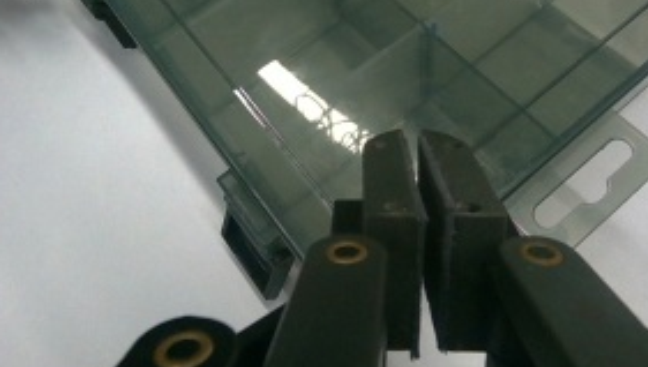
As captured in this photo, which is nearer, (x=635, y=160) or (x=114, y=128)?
(x=635, y=160)

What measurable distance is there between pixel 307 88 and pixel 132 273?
8.5cm

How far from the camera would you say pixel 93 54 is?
8.22 inches

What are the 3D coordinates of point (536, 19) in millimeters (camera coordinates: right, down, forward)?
(74, -57, 166)

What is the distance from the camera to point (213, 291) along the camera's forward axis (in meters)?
0.164

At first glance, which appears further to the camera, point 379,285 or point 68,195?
point 68,195

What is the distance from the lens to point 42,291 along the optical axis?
17.5 cm

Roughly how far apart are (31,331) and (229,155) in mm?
97

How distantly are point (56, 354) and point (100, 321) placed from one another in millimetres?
16

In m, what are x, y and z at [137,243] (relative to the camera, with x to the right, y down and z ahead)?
(-0.062, 0.020, 0.175)

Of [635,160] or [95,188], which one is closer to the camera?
[635,160]

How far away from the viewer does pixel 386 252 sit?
7.1 cm

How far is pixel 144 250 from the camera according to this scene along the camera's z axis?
6.83 inches

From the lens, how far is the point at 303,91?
0.180 meters

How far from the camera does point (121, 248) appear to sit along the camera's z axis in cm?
17.5

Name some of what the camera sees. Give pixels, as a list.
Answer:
- box (397, 15)

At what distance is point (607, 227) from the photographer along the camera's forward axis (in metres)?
0.148

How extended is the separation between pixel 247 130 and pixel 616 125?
0.391ft
